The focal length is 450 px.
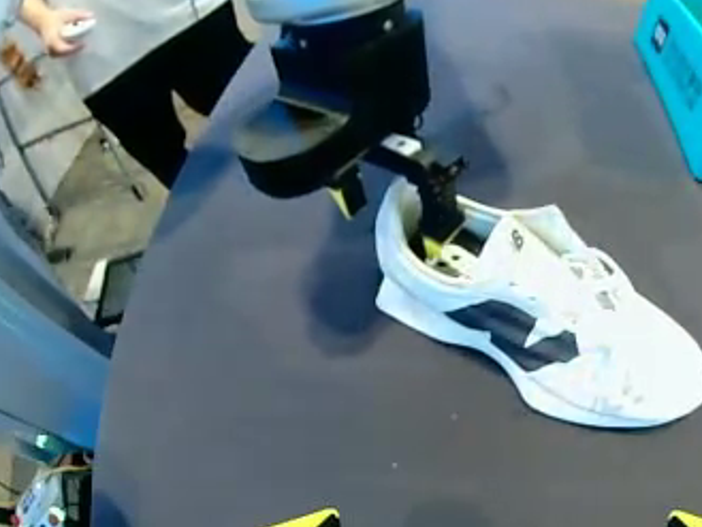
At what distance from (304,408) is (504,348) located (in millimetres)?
171

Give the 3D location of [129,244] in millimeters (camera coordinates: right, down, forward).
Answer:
(-917, -120, 1679)

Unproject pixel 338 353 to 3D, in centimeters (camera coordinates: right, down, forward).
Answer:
(-1.2, 7.5, 38.0)

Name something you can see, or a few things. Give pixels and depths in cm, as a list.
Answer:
- whole shoe [543, 312]: 27.5 cm

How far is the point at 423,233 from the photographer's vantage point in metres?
0.335

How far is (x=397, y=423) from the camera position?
336mm

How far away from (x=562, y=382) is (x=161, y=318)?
391 mm

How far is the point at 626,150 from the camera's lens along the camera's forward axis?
45.5cm

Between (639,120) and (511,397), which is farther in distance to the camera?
(639,120)

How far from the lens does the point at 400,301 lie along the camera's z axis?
14.73 inches

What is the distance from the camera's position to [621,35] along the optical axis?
619 millimetres

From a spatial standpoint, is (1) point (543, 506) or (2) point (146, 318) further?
(2) point (146, 318)

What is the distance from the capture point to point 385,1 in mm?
194

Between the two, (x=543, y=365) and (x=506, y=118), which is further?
(x=506, y=118)

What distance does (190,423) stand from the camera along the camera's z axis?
0.376 meters

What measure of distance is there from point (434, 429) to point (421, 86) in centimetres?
24.6

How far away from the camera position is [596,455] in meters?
0.284

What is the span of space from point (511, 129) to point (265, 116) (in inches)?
13.78
